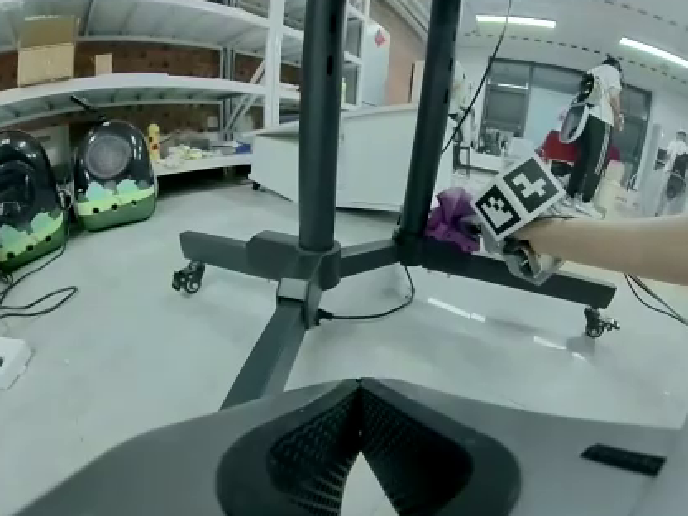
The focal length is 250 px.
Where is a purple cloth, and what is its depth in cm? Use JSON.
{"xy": [453, 224], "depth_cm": 42.2}
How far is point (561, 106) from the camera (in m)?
3.707
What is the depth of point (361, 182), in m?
0.922
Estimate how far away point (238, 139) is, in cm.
184.7
